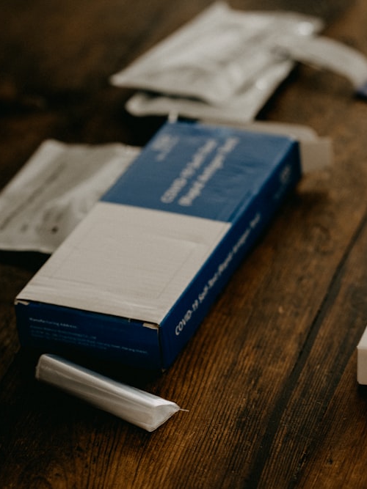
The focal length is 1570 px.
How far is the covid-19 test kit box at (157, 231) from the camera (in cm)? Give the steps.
Endpoints: (22, 342), (296, 142)
Real span ≈ 15.0 cm
Span in the image = sqrt((296 - 22)^2 + (342 - 142)^2) = 339 px
Depth = focal length * real span / span in the image = 1570 * 15.0 / 339 = 69.5 cm
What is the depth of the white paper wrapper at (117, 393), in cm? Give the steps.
Endpoints: (35, 366), (169, 419)
Real span ≈ 6.0 cm
Span in the image = sqrt((169 - 35)^2 + (419 - 366)^2) = 144 px
Depth = focal length * real span / span in the image = 1570 * 6.0 / 144 = 65.4 cm
